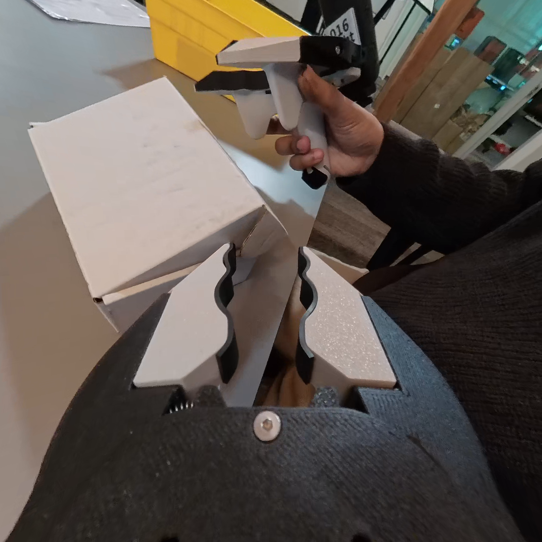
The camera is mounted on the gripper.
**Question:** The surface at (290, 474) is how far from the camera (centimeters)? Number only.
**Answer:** 4.3

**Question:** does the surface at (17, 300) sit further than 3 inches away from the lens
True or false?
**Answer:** true

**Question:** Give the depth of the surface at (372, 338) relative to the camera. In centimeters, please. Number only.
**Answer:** 7.5

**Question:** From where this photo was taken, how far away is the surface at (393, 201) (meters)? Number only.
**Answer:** 0.302

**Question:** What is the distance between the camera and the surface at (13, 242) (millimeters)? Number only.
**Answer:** 166

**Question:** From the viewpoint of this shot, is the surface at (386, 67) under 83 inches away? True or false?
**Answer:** false

